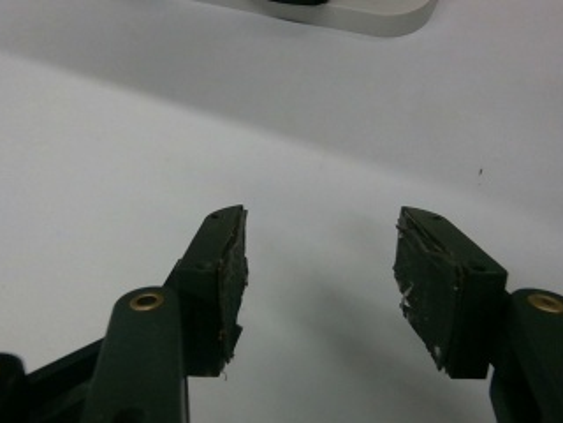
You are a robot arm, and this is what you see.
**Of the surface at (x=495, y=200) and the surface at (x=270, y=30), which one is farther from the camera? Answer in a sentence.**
Comparing the surface at (x=495, y=200) and the surface at (x=270, y=30), the more distant object is the surface at (x=270, y=30).

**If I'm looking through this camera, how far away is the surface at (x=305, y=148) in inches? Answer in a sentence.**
The range from the camera to the surface at (x=305, y=148) is 6.4 inches.

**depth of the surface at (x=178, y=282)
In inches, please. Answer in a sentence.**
The surface at (x=178, y=282) lies at roughly 2.8 inches from the camera.

